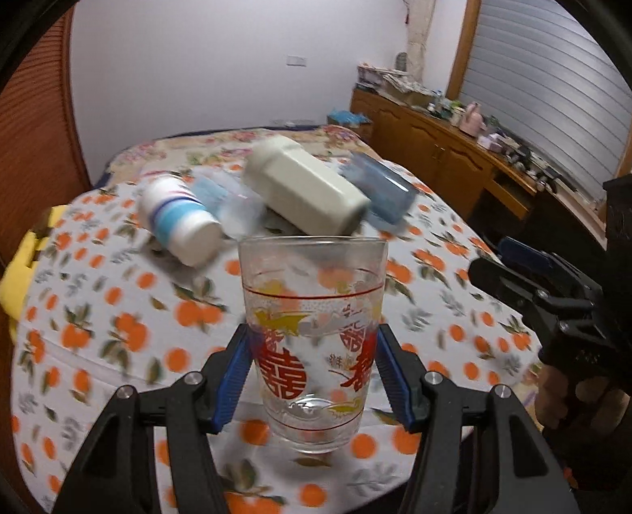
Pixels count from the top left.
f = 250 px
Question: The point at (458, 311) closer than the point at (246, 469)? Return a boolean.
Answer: False

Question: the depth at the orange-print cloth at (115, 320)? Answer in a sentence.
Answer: The z-distance from the camera to the orange-print cloth at (115, 320) is 16.7 centimetres.

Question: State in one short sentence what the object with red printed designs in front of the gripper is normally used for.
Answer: It is used for drinking beverages.

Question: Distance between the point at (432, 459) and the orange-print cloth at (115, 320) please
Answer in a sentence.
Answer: In the real scene, the point at (432, 459) and the orange-print cloth at (115, 320) are separated by 24.7 centimetres, point to point.

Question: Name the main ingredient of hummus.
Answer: Chickpeas

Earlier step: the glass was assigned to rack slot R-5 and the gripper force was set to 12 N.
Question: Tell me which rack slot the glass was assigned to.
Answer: R-5

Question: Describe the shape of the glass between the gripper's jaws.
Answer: Tapered cylinder, wider at the top

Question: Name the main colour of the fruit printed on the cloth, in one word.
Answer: Orange

